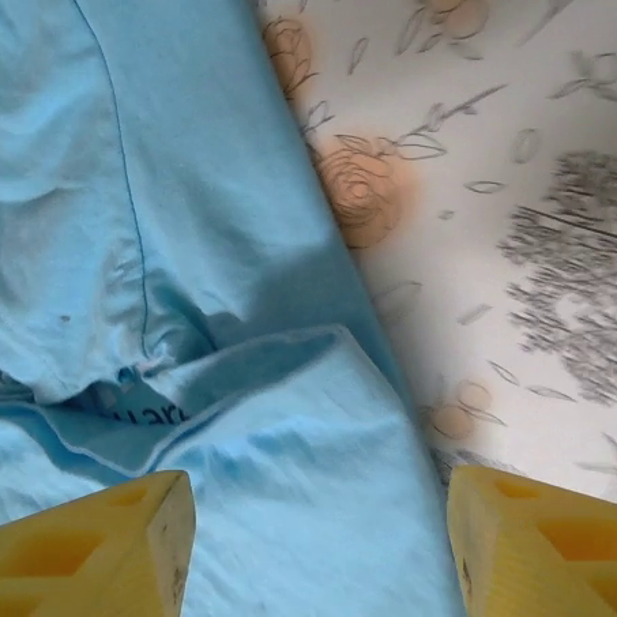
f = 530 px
How far should the hand move laterally to line up with the blue cloth near column 130, row 277 (cm)?
Answer: Left 6.3 centimetres
Would moving the gripper 13 centimetres in its pointing direction leave it still before the blue cloth near column 130, row 277? (Y/N)
Answer: N
